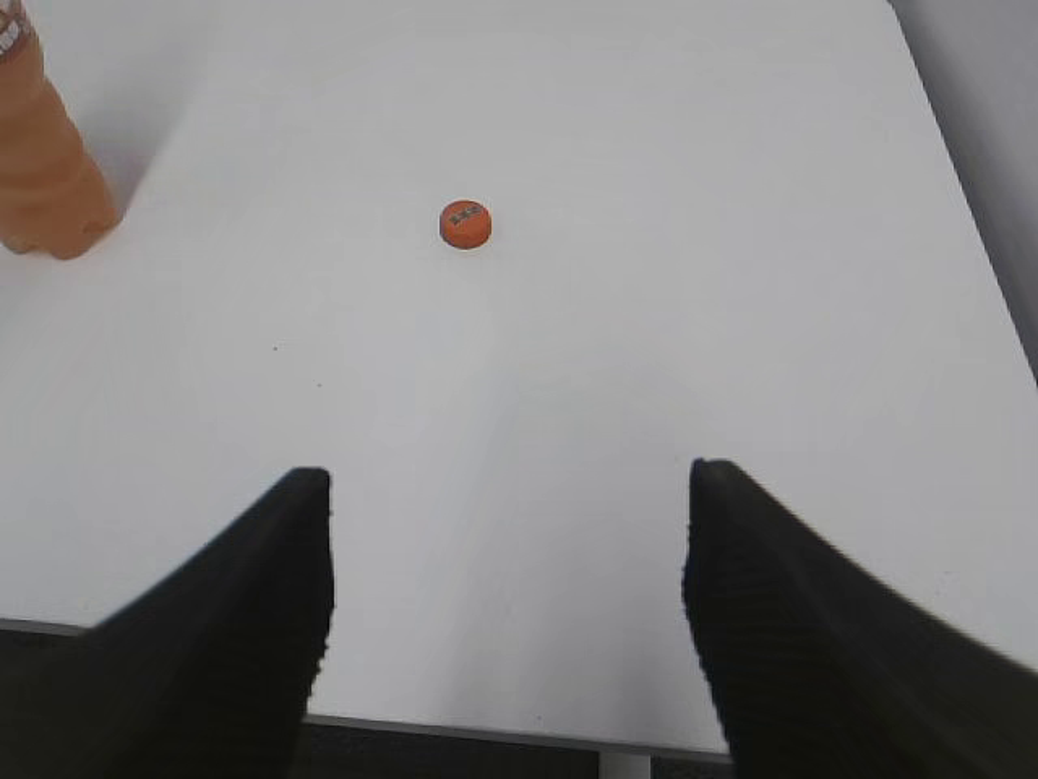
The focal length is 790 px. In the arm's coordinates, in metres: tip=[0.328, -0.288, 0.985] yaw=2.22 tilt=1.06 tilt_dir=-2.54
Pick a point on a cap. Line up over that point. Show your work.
Cap: pixel (466, 221)
Where the gripper would land: (459, 775)
Offset right in the image ≈ -0.003 m
Offset up in the image ≈ 0.279 m
Image right, in the arm's axes = (cos(yaw), sin(yaw)) = (cos(2.22), sin(2.22)) = (-0.605, 0.797)
Image up, in the arm's axes = (-sin(yaw), cos(yaw)) = (-0.797, -0.605)
Move = offset right × image right + offset up × image up = -0.003 × (-0.605, 0.797) + 0.279 × (-0.797, -0.605) = (-0.221, -0.171) m
Target = tip + move = (0.328, -0.288) + (-0.221, -0.171) = (0.107, -0.459) m
Length of the move = √((-0.221)² + (-0.171)²) = 0.279 m
Lined up before moving (within 0.02 m)? 0.279 ≥ 0.02, so no
